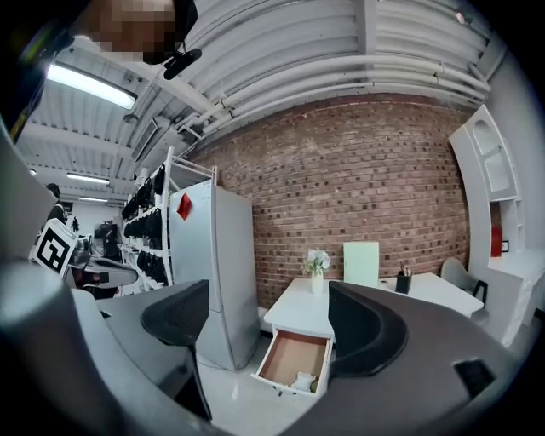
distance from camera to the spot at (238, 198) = 95.6 cm.
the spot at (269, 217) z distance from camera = 115.3 cm.
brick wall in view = 1.
